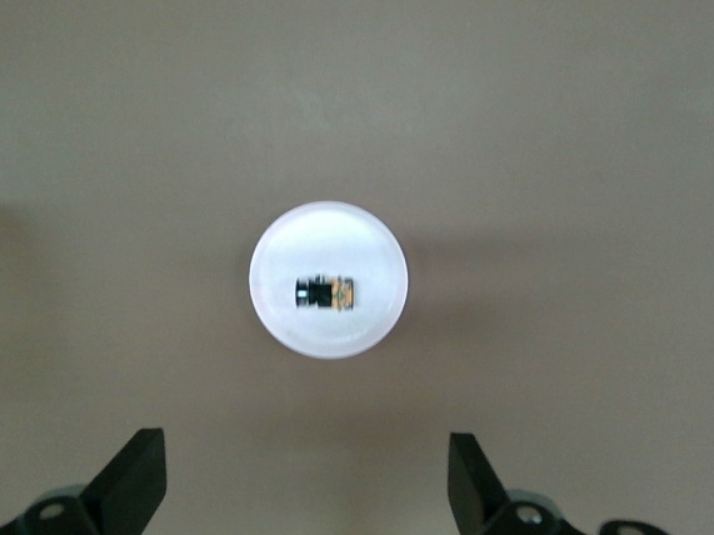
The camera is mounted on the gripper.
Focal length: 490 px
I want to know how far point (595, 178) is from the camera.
That's 55.2 cm.
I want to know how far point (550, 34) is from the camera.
That's 52.4 cm.
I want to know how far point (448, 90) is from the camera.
That's 53.7 cm.
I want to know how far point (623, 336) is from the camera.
That's 58.7 cm.
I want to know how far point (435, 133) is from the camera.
That's 54.6 cm.
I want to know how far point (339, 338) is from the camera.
That's 58.6 cm.
